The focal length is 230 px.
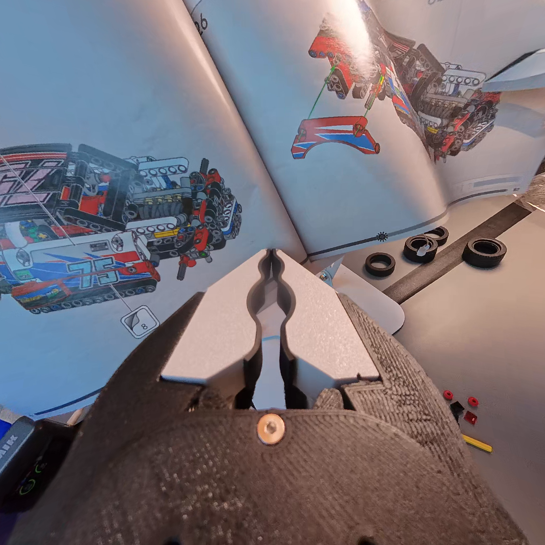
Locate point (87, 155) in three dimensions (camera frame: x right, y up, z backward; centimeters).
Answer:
(-9.0, 5.7, -11.2)

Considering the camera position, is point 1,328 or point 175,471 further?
point 1,328

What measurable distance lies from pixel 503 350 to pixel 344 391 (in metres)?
0.30

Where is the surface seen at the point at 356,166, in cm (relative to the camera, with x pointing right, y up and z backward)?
(5.0, 6.3, -13.5)

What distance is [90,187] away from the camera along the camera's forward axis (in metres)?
0.12

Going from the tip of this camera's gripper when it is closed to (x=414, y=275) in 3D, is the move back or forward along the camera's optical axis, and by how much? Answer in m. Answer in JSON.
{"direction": "forward", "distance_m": 0.189}

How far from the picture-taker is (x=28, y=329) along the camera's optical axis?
12.5 cm

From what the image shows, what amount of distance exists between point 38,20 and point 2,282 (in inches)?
4.69

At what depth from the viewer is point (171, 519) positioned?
0.04 metres

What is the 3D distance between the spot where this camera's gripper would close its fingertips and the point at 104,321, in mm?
109

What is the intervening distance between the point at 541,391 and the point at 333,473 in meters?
0.31

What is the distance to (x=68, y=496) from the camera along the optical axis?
0.143 ft

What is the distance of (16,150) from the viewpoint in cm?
10.4

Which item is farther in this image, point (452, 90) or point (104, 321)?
point (452, 90)

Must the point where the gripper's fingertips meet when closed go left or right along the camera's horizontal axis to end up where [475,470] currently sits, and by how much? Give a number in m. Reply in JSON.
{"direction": "right", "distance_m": 0.042}

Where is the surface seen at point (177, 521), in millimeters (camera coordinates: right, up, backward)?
(-16, -42, -38)

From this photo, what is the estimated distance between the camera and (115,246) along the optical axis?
125 millimetres

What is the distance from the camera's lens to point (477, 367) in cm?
24.3

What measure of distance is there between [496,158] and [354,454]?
0.794ft

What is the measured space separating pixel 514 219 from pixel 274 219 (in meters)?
0.45

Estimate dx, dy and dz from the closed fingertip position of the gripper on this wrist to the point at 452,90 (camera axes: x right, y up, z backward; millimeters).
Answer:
(130, 117, -13)

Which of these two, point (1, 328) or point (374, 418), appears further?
point (1, 328)

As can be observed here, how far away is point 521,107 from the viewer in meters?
0.16

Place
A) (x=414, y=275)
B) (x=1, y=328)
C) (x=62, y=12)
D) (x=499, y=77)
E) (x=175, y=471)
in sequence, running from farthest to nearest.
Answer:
(x=414, y=275)
(x=499, y=77)
(x=1, y=328)
(x=62, y=12)
(x=175, y=471)

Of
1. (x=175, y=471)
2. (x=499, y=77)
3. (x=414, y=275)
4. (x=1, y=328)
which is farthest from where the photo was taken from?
(x=414, y=275)

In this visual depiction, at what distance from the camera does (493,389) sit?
0.23 meters
